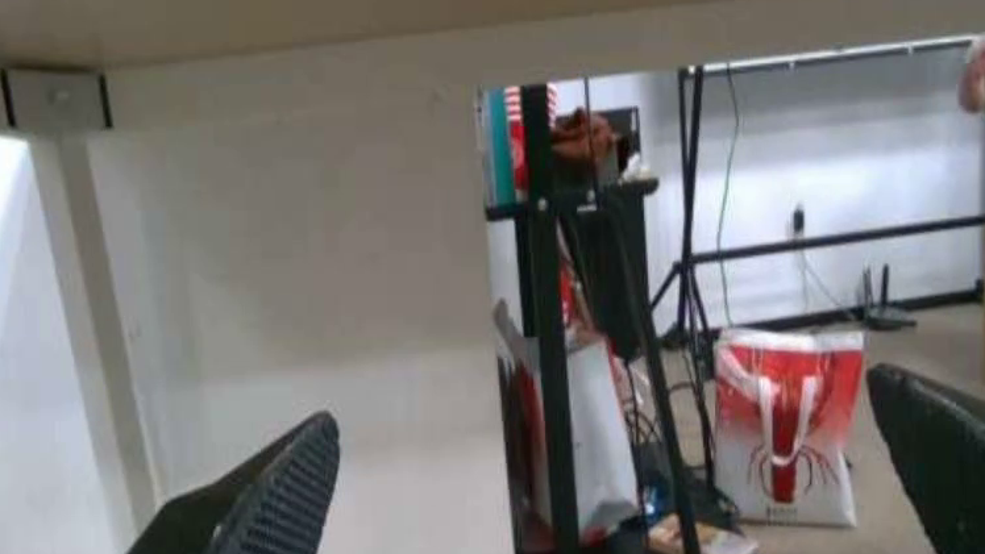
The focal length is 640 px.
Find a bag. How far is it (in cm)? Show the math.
Position in the image: (784, 384)
Opposite edges: (717, 429), (848, 429)
Size in the image = 848 - 717 = 131 px
True size ~ 26.2 cm
Distance = focal length * true size / size in the image = 640 * 26.2 / 131 = 128.0 cm
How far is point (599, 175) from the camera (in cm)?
98.4
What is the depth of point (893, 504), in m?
1.415
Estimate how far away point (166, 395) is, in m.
0.795
